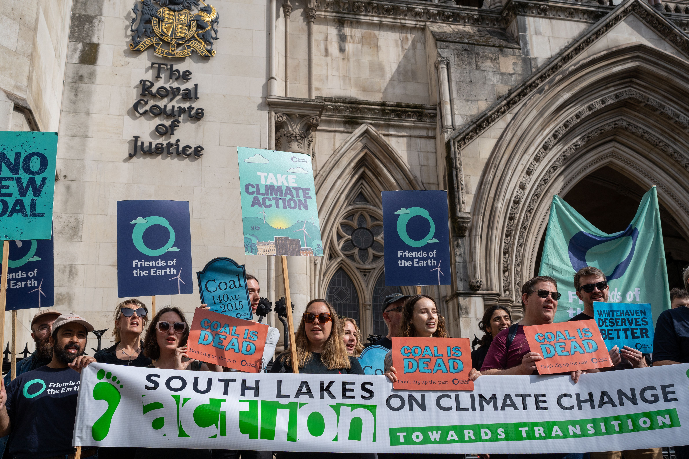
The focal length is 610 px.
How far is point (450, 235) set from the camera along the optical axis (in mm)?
11953

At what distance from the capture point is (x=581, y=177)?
45.3 ft

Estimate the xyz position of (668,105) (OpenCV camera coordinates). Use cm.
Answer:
(723, -278, 1373)

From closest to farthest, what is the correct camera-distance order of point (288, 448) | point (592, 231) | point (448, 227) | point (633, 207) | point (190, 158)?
point (288, 448) → point (448, 227) → point (592, 231) → point (190, 158) → point (633, 207)

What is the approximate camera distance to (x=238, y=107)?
444 inches

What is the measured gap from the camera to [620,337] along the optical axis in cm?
546

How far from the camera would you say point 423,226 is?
711 centimetres

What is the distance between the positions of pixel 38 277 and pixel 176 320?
2.58 m

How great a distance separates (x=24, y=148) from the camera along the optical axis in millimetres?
5473

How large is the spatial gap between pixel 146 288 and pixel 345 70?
838cm

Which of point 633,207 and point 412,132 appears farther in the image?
point 633,207

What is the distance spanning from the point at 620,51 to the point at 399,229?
8.99m

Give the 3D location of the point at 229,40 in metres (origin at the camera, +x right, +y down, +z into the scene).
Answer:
(-2.18, -3.59, 11.67)

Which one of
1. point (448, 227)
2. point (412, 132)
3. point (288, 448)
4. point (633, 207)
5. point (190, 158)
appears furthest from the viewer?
point (633, 207)

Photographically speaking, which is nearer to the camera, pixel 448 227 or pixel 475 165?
pixel 448 227

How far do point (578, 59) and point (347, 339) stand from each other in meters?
9.81

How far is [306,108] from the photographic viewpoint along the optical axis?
37.9 feet

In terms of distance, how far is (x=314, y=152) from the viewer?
490 inches

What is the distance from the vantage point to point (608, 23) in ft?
43.7

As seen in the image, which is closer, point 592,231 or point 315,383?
point 315,383

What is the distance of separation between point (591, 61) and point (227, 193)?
8235mm

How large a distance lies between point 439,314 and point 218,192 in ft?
21.9

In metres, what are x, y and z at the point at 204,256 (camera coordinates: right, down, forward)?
(-2.35, 0.46, 10.35)
